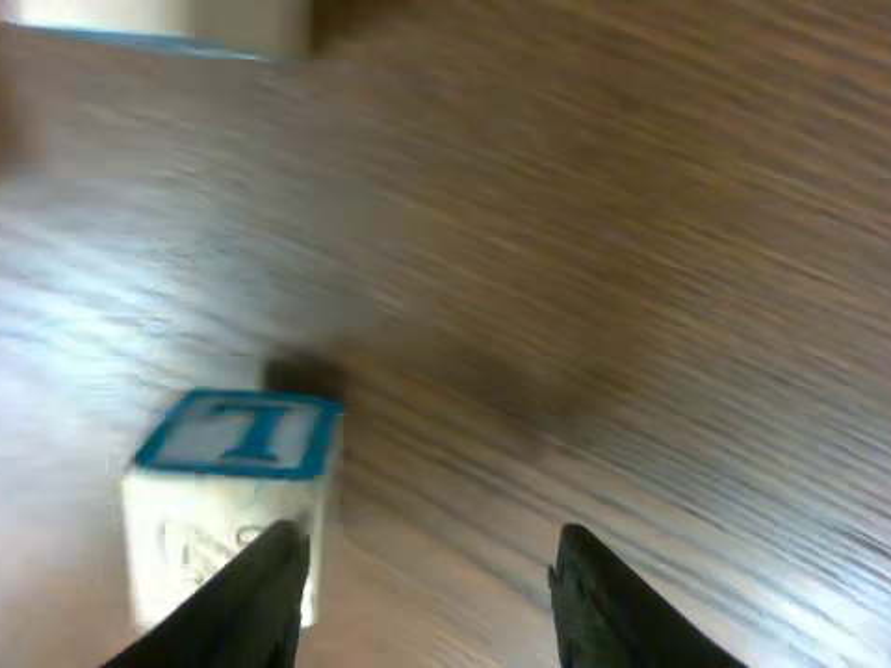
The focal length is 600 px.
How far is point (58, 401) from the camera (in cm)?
14.4
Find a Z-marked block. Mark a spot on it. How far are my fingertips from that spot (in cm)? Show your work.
Where the fingertips would meet: at (426, 553), depth: about 9.5 cm
Z-marked block: at (232, 466), depth: about 9.7 cm
Ahead = object depth - fingertip depth = 9.7 - 9.5 = 0.2 cm
Right of the fingertips: about -3.1 cm
Down from the fingertips: about -1.3 cm
Distance = sqrt(ahead^2 + right^2 + down^2) = sqrt(0.2^2 + (-3.1)^2 + (-1.3)^2) = 3.4 cm
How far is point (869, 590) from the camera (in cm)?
9.7
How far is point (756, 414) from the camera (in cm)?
9.5
